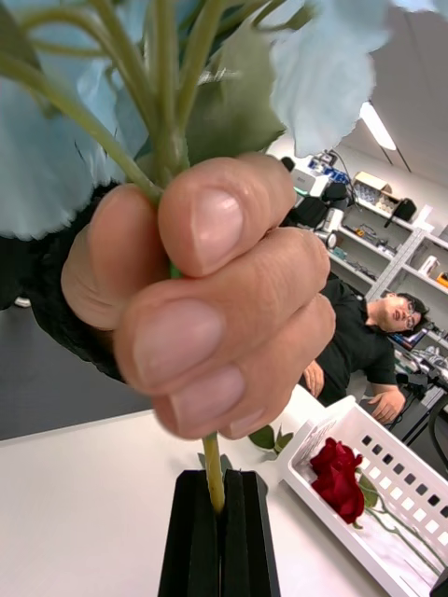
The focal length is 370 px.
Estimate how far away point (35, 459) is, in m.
0.40
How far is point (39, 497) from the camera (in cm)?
37.0
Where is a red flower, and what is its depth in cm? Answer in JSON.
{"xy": [337, 478], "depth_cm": 57.4}
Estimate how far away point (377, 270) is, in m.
5.21
